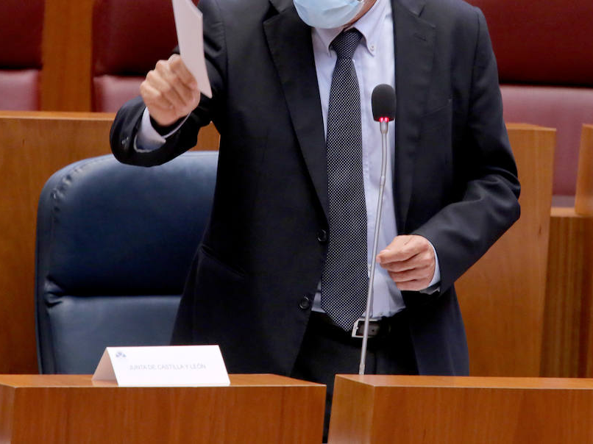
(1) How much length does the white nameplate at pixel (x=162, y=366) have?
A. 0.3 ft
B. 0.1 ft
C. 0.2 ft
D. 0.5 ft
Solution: D
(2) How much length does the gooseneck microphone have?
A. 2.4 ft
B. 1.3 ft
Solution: B
